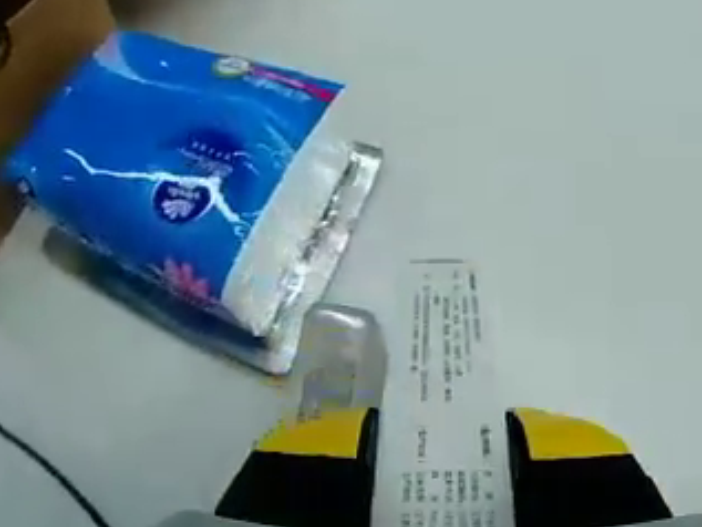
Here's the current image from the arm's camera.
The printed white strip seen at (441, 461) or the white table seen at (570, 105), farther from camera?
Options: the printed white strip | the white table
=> the white table
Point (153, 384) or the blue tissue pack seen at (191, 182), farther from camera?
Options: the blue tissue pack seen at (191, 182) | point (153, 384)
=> point (153, 384)
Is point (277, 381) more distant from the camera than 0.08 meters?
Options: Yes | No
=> Yes
